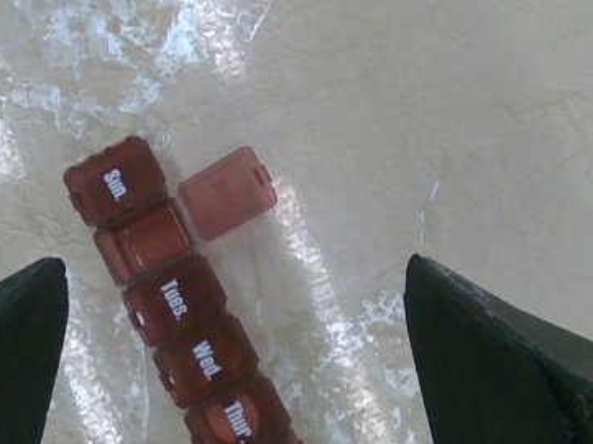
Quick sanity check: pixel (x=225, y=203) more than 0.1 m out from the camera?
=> Yep
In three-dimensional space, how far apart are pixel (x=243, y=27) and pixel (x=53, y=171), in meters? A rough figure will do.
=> Around 0.11 m, point to point.
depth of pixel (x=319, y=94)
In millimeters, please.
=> It's roughly 305 mm from the lens.
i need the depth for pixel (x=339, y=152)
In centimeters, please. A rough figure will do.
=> It's about 30 cm away.
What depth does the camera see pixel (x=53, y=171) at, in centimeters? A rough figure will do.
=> Around 29 cm.
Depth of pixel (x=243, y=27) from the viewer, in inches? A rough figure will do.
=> Pixel (x=243, y=27) sits about 12 in away.
